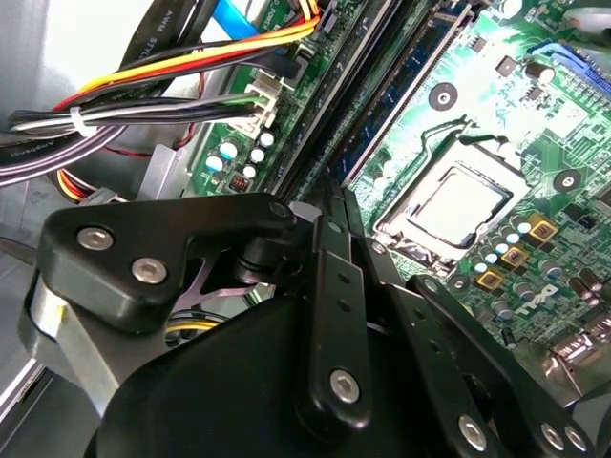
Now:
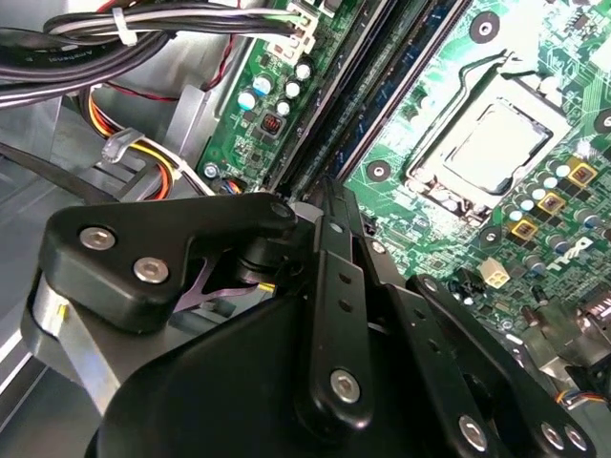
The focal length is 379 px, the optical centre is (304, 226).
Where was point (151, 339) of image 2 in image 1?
on the gripper
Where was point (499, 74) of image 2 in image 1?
[459, 140]
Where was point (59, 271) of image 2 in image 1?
on the gripper
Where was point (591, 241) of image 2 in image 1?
[557, 289]
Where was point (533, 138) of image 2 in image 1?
[494, 198]
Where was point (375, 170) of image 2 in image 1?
hidden
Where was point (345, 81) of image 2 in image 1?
[310, 144]
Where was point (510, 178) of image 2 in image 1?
[474, 233]
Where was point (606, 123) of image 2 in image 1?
[565, 183]
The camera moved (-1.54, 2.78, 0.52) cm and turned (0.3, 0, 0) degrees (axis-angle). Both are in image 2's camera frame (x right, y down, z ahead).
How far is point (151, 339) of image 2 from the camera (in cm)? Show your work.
Same point in image 1: it moves with the camera, so can't triangulate
Depth by eye ≈ 7.2 cm
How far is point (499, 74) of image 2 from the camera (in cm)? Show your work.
Same point in image 1: (459, 140)
Lens distortion: small
Corrected for the turn = (459, 140) rotated by (-0.3, 0, 0) degrees = (459, 142)
Disparity in y = 142 - 74 = 68 px
Pixels from centre = 142 - 226 = -84 px
Depth = (focal length · move down - pixels from centre · move ahead) / disparity = (379 · 2.78 - (-84) · 0.52) / 68 = (1053.62 - (-43.68)) / 68 = 1097.3 / 68 = 16.1 cm
